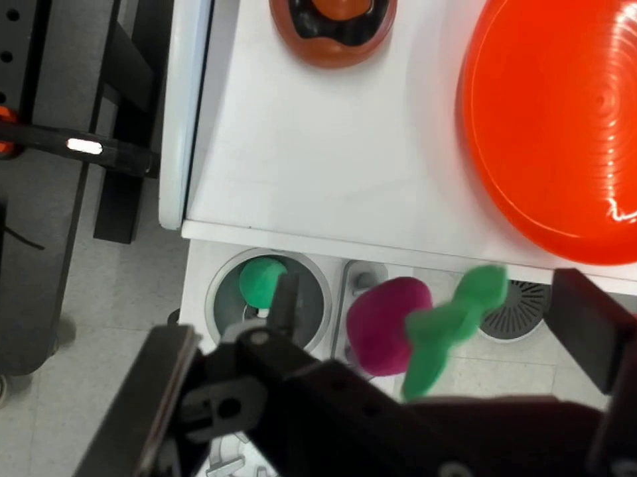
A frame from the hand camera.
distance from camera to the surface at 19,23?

Judging by eye, the surface at 19,23 is 30.4 cm from the camera.

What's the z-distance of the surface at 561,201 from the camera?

Seen from the camera, the surface at 561,201 lies at a depth of 27.4 cm.

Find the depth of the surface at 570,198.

From the viewpoint of this photo, the surface at 570,198 is 27.5 cm away.

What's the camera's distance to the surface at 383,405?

The depth of the surface at 383,405 is 8.6 cm.

